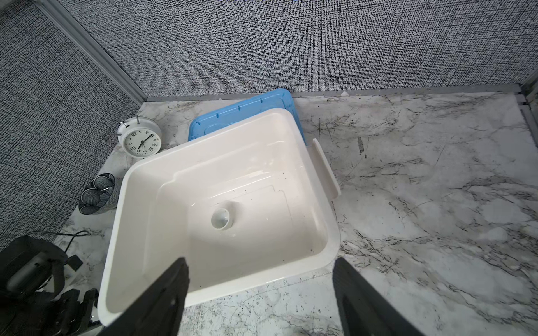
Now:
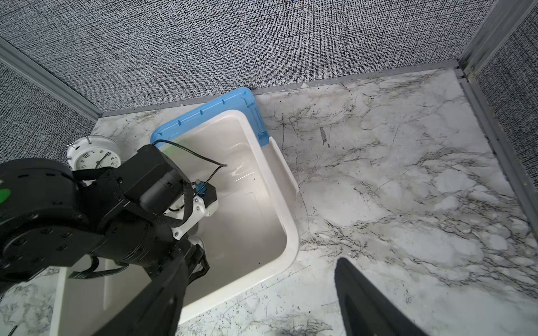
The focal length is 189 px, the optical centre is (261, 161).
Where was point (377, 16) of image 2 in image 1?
[435, 32]
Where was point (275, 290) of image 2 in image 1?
[297, 289]
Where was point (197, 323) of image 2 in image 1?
[218, 305]
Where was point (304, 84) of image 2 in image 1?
[345, 92]
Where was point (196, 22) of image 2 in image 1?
[248, 23]
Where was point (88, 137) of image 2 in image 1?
[138, 118]
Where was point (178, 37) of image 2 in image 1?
[229, 35]
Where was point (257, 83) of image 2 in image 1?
[296, 86]
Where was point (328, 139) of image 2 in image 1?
[366, 150]
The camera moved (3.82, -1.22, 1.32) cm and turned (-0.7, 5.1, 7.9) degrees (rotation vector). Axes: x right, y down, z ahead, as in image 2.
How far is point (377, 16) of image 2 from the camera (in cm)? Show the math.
Same point in image 1: (435, 32)
Lens distortion: small, but non-square pixels can throw off triangulation
Estimated depth ≈ 40.5 cm
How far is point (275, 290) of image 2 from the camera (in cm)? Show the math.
Same point in image 1: (297, 289)
Lens distortion: small, but non-square pixels can throw off triangulation
Estimated depth ≈ 33.7 cm
